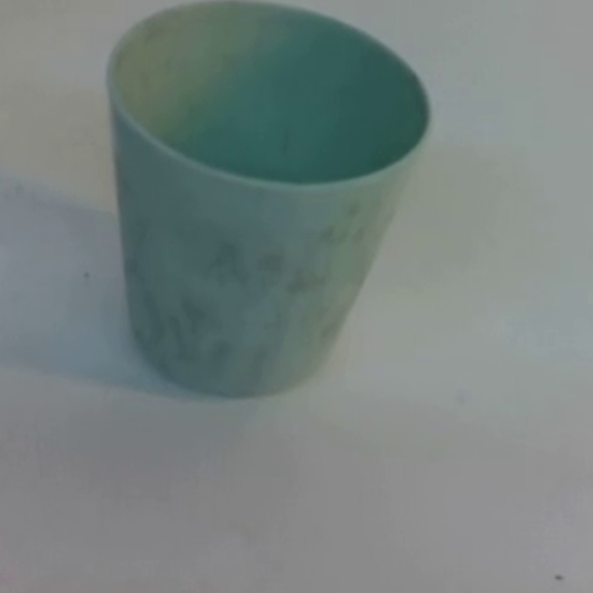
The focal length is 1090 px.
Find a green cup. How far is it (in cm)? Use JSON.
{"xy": [263, 197], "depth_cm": 24.1}
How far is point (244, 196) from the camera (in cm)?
24.0
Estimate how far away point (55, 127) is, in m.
0.383
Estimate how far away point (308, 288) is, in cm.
27.3
